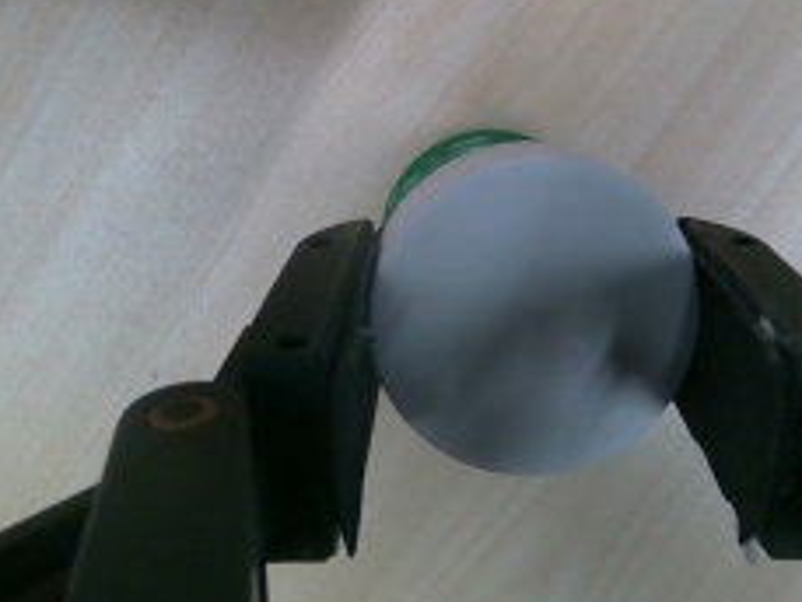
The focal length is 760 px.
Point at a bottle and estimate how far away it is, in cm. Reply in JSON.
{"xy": [537, 292], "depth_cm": 9.0}
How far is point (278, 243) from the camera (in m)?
0.146
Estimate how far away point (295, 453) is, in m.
0.075
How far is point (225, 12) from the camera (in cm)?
13.7
